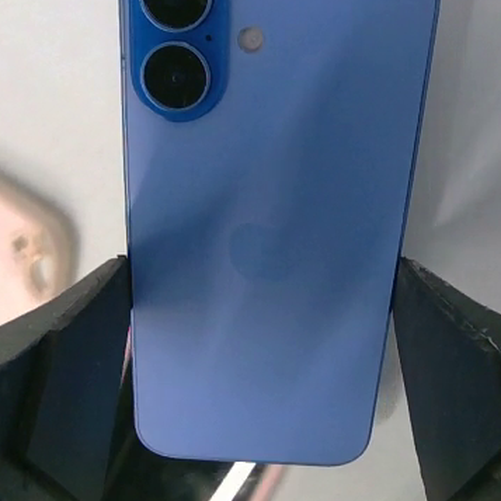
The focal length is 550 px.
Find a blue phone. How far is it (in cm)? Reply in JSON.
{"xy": [277, 49], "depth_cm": 12.4}
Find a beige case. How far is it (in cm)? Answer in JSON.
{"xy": [7, 253], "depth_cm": 24.9}
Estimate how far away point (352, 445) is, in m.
0.163
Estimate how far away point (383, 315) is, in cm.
14.8
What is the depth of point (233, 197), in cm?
13.6
